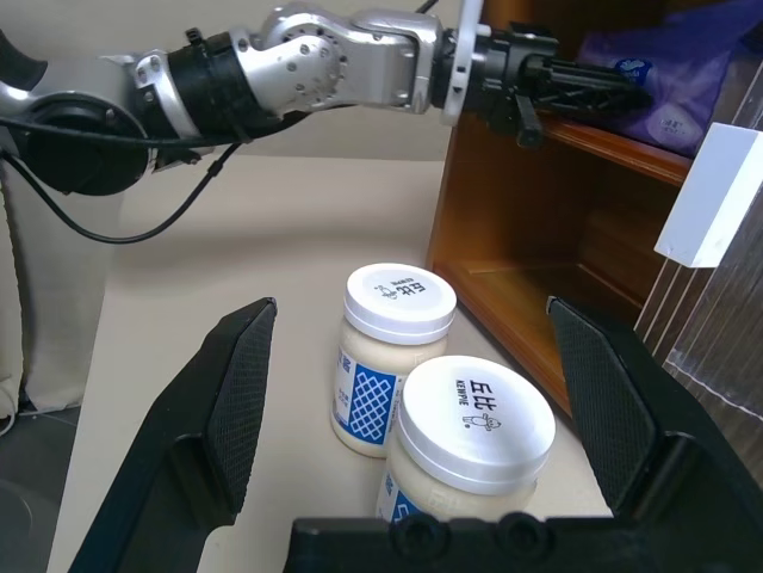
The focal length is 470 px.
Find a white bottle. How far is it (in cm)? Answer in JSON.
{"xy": [398, 305], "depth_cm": 20.4}
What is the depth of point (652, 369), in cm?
7.7
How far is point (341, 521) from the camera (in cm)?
6.1
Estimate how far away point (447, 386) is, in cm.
16.0
